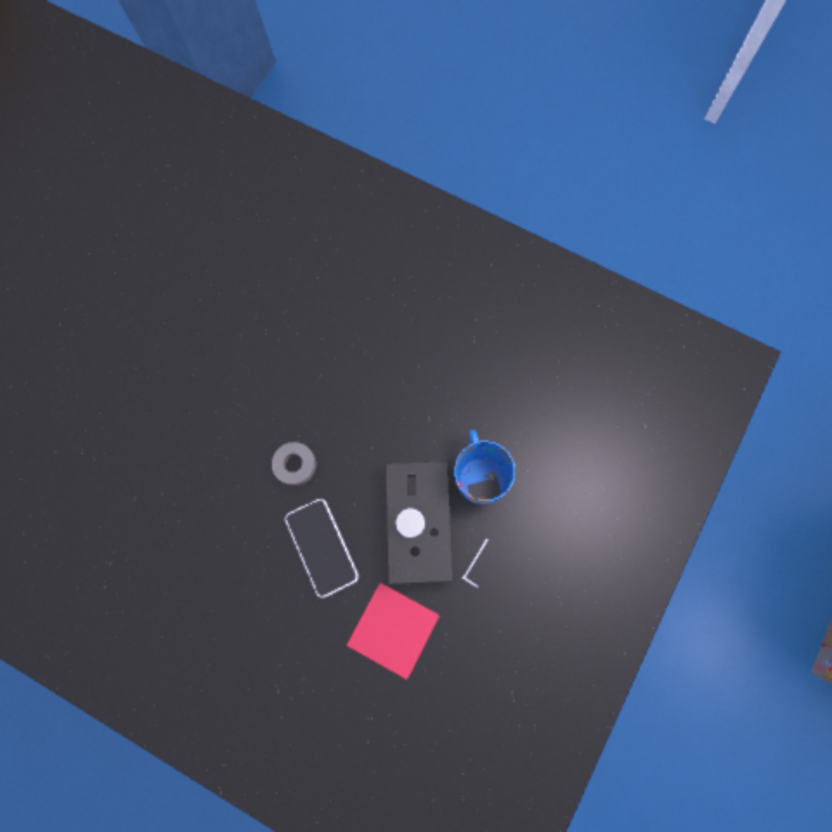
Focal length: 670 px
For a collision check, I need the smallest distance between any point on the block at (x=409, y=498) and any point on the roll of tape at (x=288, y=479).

approximately 121 millimeters

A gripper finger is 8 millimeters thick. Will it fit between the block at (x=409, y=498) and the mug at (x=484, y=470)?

yes

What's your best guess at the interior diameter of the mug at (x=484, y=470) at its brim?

approximately 88 millimeters

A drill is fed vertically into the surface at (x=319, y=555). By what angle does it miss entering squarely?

approximately 0 degrees

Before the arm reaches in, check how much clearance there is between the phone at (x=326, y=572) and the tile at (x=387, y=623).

approximately 35 millimeters

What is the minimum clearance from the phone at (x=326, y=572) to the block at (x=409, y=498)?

approximately 53 millimeters

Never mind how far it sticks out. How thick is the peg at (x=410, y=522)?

approximately 43 millimeters

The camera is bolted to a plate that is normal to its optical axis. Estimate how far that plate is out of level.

approximately 14 degrees

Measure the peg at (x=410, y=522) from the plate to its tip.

approximately 18 millimeters

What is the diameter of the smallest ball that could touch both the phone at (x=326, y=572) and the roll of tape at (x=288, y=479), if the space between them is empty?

approximately 36 millimeters

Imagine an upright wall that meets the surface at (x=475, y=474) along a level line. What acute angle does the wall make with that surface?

approximately 89 degrees

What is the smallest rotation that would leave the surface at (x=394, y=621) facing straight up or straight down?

approximately 0 degrees

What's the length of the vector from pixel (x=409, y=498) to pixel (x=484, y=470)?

approximately 137 millimeters

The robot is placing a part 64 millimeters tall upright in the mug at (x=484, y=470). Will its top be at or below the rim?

yes

